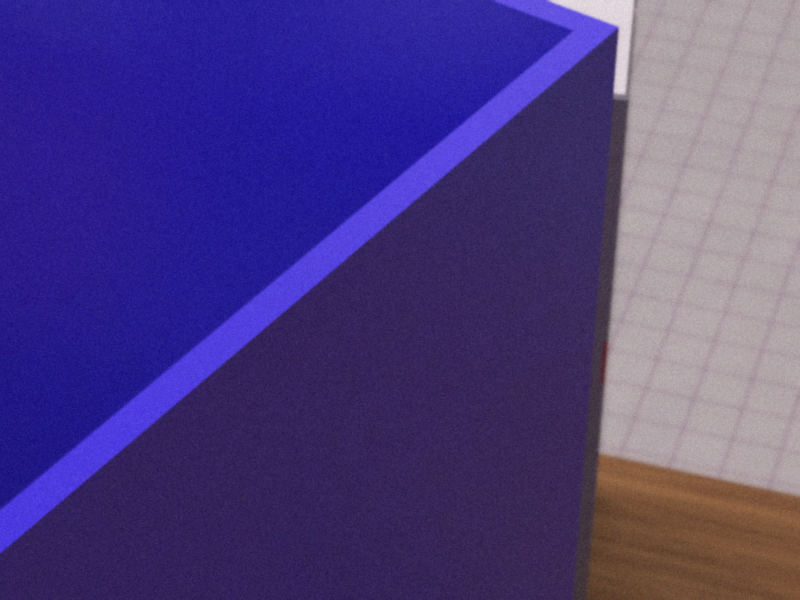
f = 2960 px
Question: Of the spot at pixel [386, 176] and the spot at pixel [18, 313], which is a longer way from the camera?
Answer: The spot at pixel [18, 313].

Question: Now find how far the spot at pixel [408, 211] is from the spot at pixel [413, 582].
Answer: 8 cm.

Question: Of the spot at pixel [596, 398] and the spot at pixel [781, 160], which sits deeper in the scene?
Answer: The spot at pixel [781, 160].

